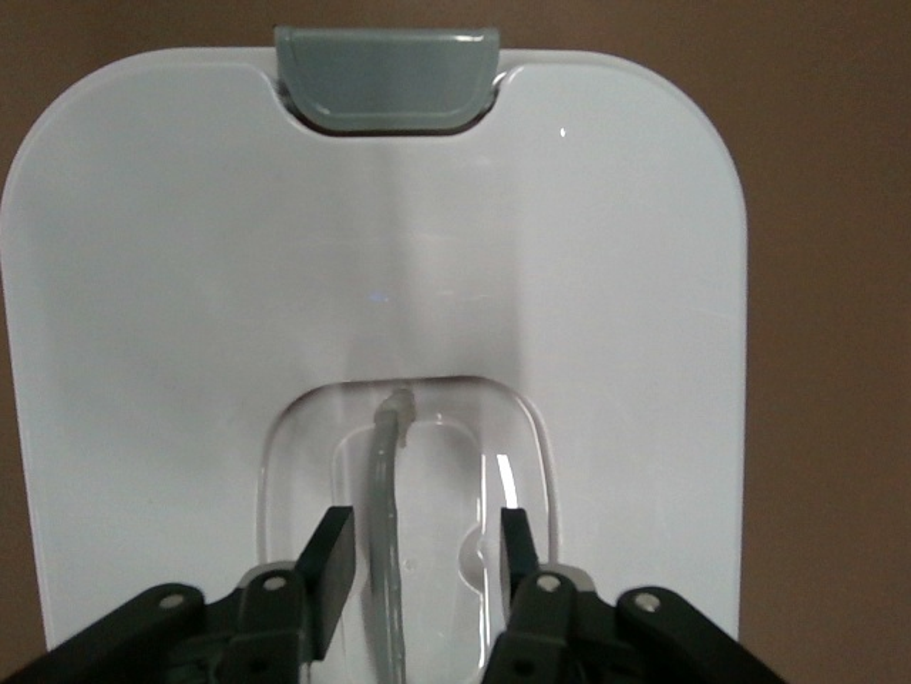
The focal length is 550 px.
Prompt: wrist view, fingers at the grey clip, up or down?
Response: up

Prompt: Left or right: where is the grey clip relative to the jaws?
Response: left

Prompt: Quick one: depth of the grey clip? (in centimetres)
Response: approx. 15.5 cm

